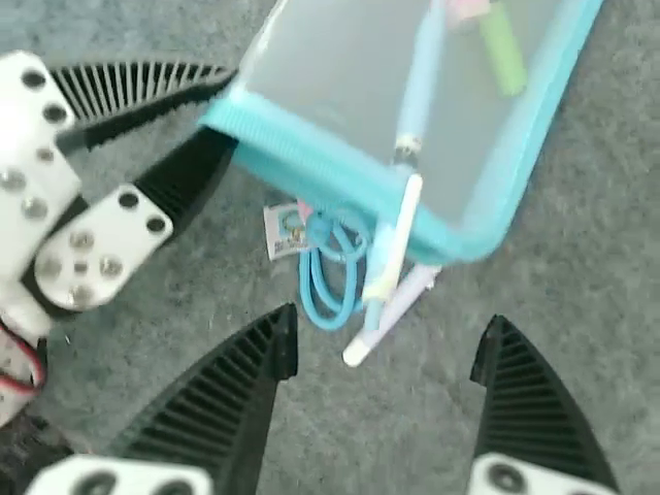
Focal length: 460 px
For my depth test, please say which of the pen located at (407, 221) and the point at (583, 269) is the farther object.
point at (583, 269)

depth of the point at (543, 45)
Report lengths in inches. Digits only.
9.6

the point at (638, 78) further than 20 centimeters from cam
yes

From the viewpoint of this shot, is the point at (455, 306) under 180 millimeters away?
no

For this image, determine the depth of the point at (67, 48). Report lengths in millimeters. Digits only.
237

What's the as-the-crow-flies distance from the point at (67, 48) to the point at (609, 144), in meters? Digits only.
0.290

